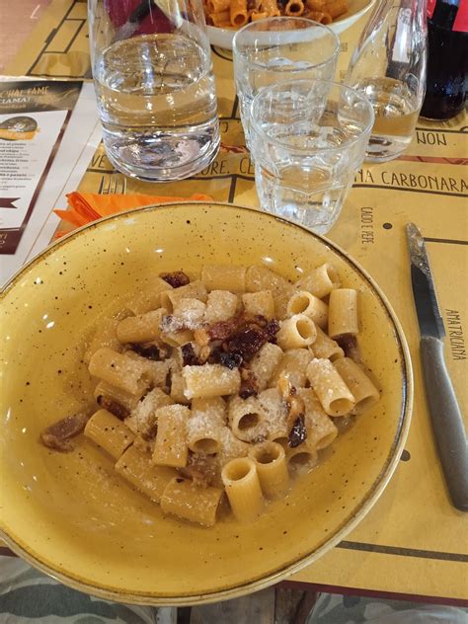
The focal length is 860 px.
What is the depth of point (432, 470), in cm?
48.1
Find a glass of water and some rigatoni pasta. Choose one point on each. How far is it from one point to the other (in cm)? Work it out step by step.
Glass of water: at (307, 149), depth ≈ 56.1 cm
Rigatoni pasta: at (223, 387), depth ≈ 48.1 cm
Offset across the image ≈ 15.7 cm
Depth offset = 56.1 - 48.1 = 8.0 cm
Straight-line distance = sqrt(offset across the image^2 + depth offset^2) = sqrt(15.7^2 + 8.0^2) = 17.6 cm
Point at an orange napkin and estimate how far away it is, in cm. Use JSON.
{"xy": [112, 204], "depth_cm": 59.7}
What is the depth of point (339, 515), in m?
0.423
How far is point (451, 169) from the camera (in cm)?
64.0
